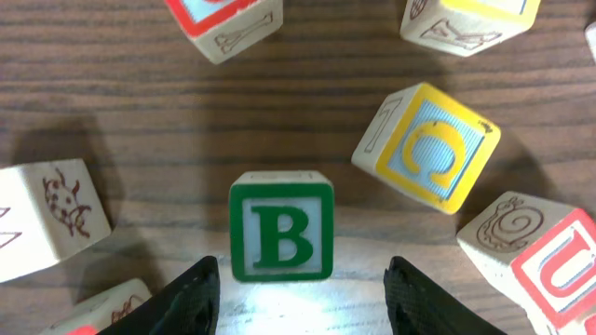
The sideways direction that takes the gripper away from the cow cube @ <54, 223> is right.
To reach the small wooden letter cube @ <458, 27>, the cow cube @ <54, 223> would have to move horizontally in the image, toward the right.
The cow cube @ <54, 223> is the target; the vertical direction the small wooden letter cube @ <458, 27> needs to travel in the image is down.
